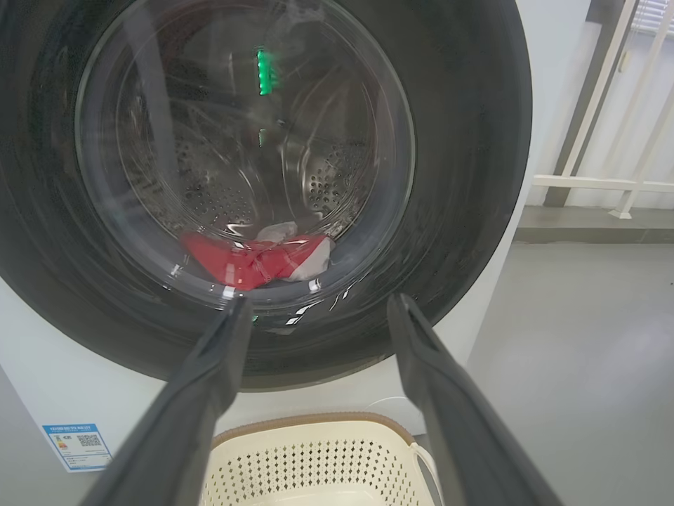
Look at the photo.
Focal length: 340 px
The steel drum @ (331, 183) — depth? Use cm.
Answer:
roughly 40.0 cm
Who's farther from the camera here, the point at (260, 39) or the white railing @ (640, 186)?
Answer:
the white railing @ (640, 186)
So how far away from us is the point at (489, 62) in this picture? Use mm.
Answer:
roughly 275 mm
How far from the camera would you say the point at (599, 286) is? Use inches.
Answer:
roughly 45.7 in
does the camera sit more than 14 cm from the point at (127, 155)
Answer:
yes
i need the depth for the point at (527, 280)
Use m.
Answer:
roughly 1.163 m
